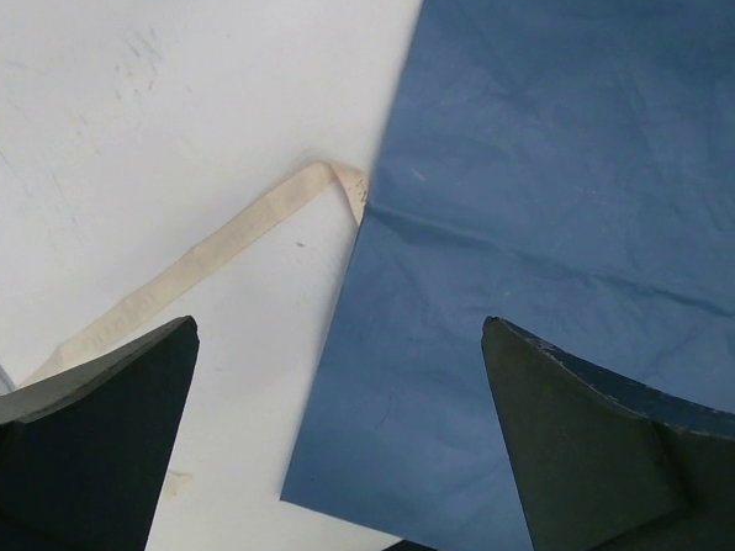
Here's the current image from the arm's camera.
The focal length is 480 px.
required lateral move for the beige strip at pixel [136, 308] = Left.
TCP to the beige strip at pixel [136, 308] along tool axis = 148 mm.
